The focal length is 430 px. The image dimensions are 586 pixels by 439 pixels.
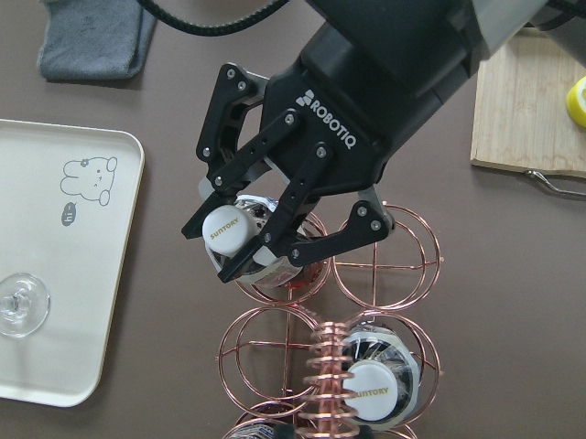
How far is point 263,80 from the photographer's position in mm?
244

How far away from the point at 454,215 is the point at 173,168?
1.066ft

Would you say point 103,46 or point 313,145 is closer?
point 313,145

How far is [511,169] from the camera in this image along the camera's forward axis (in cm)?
47.7

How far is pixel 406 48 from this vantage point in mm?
180

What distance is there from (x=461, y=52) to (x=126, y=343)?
42.7 centimetres

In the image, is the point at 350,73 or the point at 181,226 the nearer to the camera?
the point at 350,73

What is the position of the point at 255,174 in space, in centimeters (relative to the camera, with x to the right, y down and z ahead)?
(-2.2, -2.8, 25.0)

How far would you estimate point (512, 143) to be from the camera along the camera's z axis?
47.4 centimetres

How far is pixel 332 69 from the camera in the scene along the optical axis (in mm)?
203

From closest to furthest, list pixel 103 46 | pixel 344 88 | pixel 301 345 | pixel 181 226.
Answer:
pixel 344 88, pixel 301 345, pixel 181 226, pixel 103 46

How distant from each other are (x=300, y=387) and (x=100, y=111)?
399mm

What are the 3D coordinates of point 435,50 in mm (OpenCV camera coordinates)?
(60, -73, 180)

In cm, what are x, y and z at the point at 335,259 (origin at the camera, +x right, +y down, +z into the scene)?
(4.6, 4.1, 46.9)

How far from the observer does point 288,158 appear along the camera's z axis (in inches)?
9.14

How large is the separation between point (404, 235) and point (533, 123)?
193 mm

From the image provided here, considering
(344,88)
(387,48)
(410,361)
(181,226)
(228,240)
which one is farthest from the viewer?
(181,226)

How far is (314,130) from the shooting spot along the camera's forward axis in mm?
221

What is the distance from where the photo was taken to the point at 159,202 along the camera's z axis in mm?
491

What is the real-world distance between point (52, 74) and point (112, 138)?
11.4cm

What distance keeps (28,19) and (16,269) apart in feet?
1.069

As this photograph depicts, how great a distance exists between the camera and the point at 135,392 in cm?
45.0

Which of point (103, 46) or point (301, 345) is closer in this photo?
point (301, 345)
